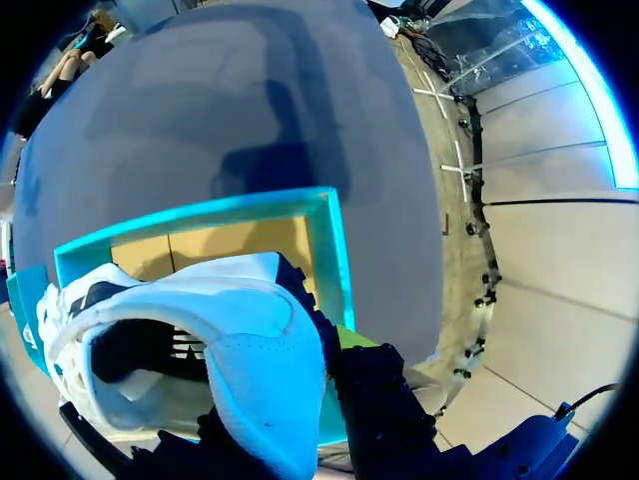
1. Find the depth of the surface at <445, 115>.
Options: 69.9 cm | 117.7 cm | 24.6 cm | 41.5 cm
117.7 cm
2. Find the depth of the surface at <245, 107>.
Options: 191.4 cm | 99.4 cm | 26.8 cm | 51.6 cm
26.8 cm
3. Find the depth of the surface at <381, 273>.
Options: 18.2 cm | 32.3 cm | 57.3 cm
32.3 cm
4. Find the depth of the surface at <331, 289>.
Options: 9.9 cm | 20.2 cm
20.2 cm
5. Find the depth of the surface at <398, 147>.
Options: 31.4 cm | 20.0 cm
31.4 cm
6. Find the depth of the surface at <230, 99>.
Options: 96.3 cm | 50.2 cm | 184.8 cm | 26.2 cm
26.2 cm
